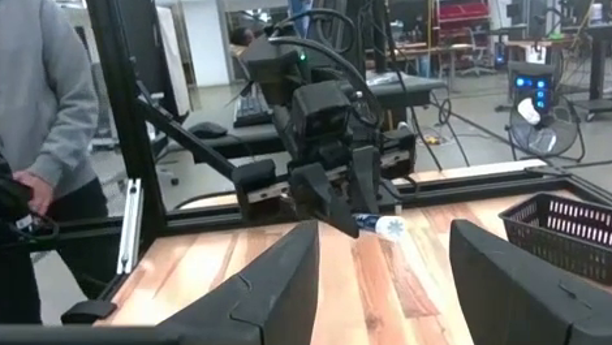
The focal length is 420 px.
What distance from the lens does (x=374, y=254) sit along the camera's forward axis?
59.7cm

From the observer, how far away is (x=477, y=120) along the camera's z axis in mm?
4012

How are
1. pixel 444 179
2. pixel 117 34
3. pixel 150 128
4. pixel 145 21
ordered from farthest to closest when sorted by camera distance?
pixel 145 21 > pixel 444 179 > pixel 150 128 > pixel 117 34

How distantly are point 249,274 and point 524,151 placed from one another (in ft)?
11.91

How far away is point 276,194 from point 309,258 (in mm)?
324

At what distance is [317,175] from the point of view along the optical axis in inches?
15.17

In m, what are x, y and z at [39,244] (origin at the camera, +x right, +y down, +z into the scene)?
(-0.449, 0.121, 0.758)

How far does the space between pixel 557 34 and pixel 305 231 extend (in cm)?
487.4

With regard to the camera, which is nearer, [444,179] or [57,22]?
[444,179]

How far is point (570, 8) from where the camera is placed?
3.97 meters

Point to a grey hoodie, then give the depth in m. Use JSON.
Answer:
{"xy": [4, 120], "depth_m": 0.855}

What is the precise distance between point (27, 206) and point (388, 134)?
65.8cm

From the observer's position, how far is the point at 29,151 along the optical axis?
895 mm

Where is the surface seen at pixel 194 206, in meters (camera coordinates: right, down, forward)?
(-0.211, 0.064, 0.835)

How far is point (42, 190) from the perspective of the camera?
0.81 m

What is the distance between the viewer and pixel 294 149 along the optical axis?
42.1 centimetres

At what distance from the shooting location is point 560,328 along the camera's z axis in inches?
2.27

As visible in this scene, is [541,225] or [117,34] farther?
[117,34]
